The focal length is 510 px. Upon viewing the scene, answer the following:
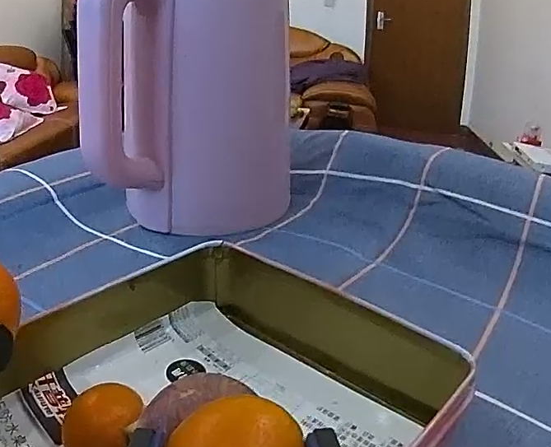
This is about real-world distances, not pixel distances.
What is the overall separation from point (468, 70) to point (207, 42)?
4237mm

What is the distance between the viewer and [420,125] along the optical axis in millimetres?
4221

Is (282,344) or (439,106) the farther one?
(439,106)

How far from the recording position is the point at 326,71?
135.21 inches

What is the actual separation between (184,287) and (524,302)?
21.6 cm

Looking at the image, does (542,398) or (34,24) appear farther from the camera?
(34,24)

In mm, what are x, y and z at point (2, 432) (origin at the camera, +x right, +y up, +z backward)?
(-115, -85, -178)

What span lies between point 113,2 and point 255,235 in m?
0.196

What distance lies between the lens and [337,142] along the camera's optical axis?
454mm

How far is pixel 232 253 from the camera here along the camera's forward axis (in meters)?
0.257

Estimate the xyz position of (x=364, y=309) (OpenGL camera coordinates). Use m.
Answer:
(0.038, -0.035, -0.208)

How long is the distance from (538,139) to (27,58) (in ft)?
10.545

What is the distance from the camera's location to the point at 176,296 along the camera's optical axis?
253mm

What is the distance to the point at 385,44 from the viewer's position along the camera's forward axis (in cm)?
400.6

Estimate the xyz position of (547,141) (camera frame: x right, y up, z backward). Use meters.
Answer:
(1.534, 0.519, -2.557)

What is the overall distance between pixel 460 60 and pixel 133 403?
14.482 feet

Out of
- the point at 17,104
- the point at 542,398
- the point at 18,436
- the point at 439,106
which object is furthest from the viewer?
the point at 439,106

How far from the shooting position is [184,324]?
25.7cm

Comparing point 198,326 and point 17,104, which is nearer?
point 198,326

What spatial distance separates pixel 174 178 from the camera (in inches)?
14.25

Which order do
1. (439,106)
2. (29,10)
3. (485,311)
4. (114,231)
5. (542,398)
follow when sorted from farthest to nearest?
(439,106)
(29,10)
(114,231)
(485,311)
(542,398)

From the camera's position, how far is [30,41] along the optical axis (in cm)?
353.9

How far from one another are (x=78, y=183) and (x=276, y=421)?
0.363m
